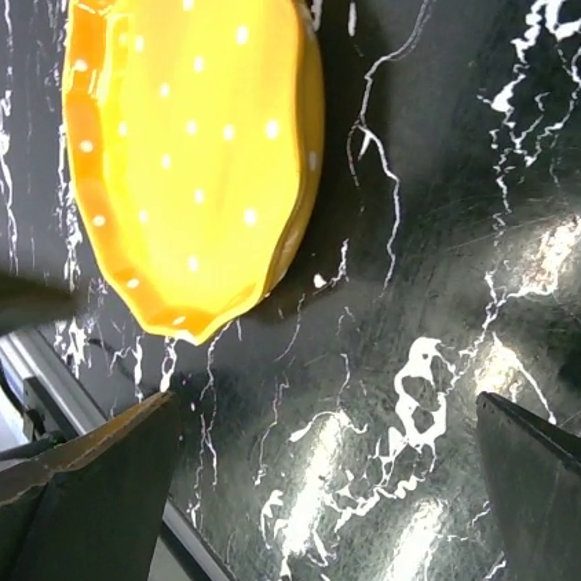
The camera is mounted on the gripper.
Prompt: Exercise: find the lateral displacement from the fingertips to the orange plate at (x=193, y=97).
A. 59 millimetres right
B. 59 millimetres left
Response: B

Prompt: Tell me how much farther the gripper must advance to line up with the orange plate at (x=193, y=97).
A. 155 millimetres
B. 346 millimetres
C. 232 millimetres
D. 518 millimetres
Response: A

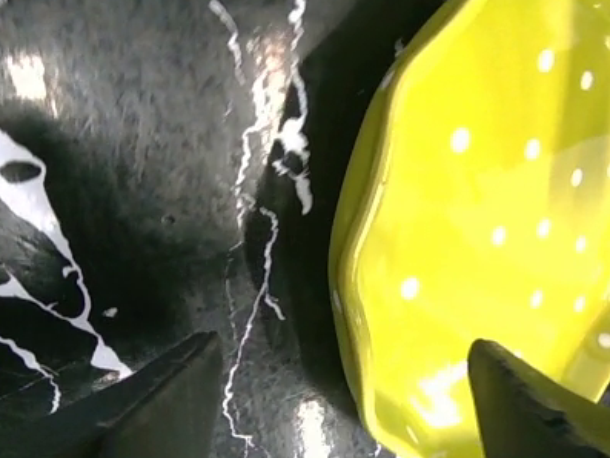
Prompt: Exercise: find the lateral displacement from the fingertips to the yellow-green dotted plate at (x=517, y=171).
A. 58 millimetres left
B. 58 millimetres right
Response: B

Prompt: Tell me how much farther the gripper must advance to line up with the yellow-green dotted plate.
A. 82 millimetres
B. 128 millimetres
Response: A

